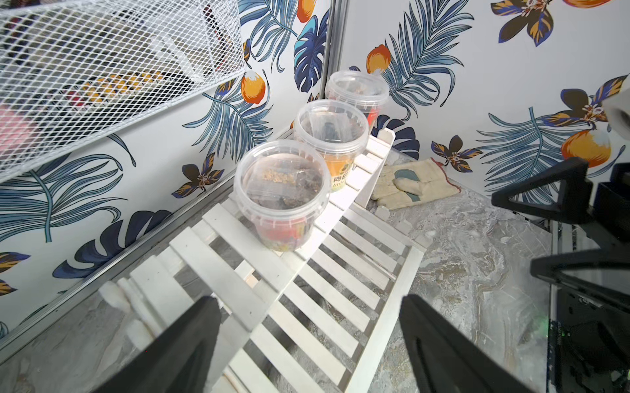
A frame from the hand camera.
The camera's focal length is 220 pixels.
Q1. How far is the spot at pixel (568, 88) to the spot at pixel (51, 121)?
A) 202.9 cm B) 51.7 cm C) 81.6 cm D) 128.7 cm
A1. C

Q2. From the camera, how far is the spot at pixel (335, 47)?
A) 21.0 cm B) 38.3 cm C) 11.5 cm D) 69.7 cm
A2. D

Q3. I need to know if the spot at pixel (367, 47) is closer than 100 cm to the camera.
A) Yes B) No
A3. A

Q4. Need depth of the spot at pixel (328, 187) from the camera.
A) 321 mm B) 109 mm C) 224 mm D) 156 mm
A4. D

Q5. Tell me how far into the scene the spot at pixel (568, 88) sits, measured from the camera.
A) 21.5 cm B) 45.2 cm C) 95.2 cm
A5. B

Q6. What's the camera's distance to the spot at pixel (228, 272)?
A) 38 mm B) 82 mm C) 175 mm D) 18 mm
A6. C

